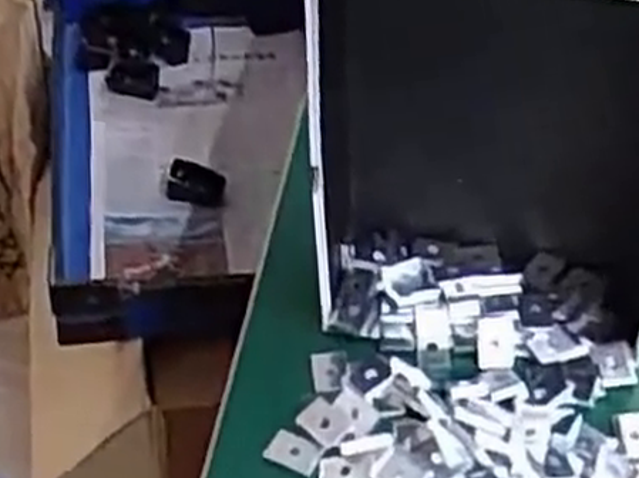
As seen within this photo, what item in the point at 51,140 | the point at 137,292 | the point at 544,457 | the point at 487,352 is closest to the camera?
the point at 544,457

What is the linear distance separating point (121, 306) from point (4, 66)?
1.964ft

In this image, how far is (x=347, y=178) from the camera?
0.70 metres

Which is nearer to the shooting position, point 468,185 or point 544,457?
point 544,457

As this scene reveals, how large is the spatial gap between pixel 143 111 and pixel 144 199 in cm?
15.4

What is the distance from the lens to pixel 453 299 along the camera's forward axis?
681 mm

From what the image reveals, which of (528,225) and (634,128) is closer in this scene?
(634,128)

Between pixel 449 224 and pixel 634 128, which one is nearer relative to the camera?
pixel 634 128

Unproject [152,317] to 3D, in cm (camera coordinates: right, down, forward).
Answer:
(-16.9, 8.0, 114.7)

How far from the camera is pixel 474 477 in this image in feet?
1.93

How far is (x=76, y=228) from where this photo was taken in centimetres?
135.6

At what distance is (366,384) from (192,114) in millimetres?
828

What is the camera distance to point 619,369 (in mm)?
649

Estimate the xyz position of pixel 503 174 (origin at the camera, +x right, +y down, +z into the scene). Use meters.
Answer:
(0.111, -0.039, 0.679)

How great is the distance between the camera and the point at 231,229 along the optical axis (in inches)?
52.40

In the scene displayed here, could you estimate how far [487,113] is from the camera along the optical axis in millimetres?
633

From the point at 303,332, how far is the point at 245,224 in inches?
26.66

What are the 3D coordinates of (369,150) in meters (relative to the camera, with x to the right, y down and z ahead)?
(0.030, -0.054, 0.679)

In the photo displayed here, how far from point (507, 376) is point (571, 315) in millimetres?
61

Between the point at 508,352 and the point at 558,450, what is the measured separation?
77 mm

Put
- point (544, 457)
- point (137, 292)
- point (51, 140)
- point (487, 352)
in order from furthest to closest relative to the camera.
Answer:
point (51, 140) → point (137, 292) → point (487, 352) → point (544, 457)

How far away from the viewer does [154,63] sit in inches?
57.71

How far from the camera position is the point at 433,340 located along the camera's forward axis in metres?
0.67
